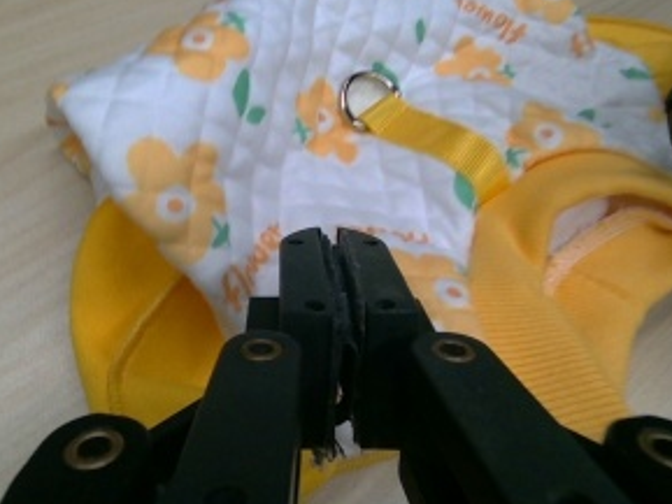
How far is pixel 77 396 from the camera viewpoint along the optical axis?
5.00 inches

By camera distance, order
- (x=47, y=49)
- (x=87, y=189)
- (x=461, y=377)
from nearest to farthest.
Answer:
1. (x=461, y=377)
2. (x=87, y=189)
3. (x=47, y=49)

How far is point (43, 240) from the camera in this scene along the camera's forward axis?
0.469 feet

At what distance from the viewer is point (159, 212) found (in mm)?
111

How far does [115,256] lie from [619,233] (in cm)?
15.1

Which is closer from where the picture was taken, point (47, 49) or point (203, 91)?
point (203, 91)

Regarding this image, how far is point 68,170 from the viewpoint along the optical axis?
15.5 centimetres

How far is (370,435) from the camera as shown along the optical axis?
7.8 centimetres

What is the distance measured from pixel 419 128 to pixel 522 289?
0.063 meters

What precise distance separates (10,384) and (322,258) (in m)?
0.094

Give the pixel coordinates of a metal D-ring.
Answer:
(366, 94)

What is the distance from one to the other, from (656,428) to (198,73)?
11.6 centimetres

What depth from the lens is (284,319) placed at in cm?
7.5

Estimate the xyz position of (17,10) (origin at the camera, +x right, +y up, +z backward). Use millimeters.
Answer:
(-122, 93, -180)

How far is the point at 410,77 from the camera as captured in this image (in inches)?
7.41

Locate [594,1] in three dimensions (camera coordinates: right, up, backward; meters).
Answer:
(0.135, 0.132, -0.276)

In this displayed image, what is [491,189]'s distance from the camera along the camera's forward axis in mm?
158

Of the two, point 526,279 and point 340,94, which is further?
point 340,94
